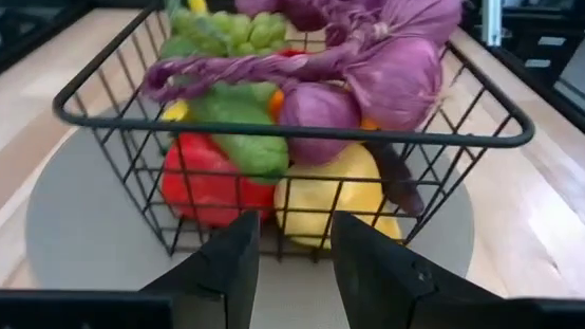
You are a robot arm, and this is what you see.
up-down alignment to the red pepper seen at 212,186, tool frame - 3.4 centimetres down
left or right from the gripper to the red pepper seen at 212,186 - Left
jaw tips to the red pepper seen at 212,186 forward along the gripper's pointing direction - 11.2 centimetres
